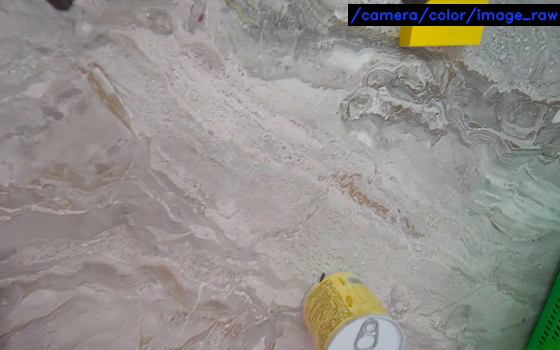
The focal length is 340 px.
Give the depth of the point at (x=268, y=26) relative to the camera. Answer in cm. 25.7
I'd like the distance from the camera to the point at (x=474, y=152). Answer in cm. 34.3
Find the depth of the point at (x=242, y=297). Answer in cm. 33.2
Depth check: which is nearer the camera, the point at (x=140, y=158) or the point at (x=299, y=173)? point at (x=140, y=158)
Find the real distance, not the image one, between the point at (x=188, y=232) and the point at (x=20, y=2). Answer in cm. 19.6
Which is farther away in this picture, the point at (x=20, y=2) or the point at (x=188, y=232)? point at (x=188, y=232)
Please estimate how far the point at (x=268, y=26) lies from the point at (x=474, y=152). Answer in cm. 22.4
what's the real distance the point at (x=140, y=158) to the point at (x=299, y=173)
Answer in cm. 13.4
